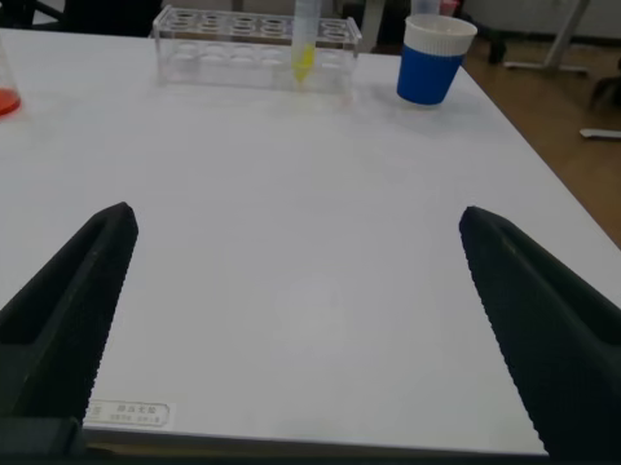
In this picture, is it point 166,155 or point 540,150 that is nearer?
point 166,155

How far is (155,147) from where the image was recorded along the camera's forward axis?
0.401 meters

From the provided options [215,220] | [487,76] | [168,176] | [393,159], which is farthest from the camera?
[487,76]

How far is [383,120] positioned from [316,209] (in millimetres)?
190

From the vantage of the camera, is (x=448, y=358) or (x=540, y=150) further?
(x=540, y=150)

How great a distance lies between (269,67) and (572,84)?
2.861 metres

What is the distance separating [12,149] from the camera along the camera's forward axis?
370 mm

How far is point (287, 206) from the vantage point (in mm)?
358

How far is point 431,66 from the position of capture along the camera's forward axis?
1.596 feet

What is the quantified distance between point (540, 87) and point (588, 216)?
2.655 m

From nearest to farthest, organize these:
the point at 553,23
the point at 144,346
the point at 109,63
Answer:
the point at 144,346 → the point at 109,63 → the point at 553,23

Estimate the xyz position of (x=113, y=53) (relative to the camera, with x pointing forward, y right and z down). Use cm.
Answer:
(56.5, -27.8, -25.3)

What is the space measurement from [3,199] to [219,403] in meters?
0.255

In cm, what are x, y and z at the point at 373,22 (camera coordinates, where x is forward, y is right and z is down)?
(170.5, 24.5, -83.6)

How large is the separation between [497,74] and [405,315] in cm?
288.8

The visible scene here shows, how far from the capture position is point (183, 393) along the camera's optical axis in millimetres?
224

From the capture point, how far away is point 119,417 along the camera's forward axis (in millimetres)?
208

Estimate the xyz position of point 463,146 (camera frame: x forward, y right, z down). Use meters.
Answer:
(0.469, 0.163, -0.092)

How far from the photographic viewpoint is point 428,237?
0.351 metres

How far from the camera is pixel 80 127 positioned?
413 millimetres

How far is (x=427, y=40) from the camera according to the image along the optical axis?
1.537ft

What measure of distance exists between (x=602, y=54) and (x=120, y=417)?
4.021 meters

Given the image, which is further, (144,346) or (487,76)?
(487,76)
